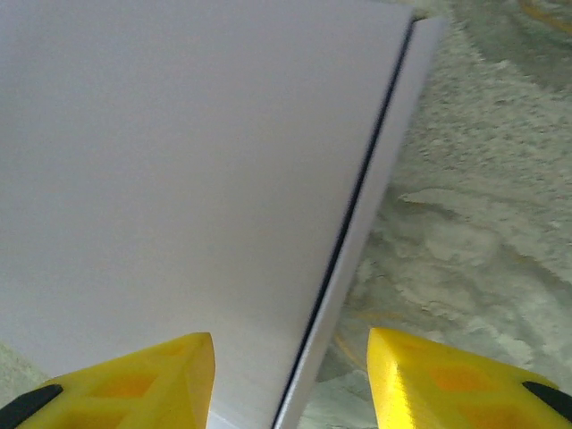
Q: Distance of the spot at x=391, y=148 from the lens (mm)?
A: 133 millimeters
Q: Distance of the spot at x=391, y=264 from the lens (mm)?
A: 139 millimeters
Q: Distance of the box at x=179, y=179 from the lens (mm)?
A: 150 millimeters
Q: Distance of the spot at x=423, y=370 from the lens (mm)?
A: 69 millimeters
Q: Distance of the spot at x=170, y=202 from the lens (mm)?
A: 150 millimeters
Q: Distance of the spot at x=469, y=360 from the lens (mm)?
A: 72 millimeters
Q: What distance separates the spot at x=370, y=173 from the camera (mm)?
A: 134 millimeters
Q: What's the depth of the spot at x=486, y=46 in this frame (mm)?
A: 122 millimeters
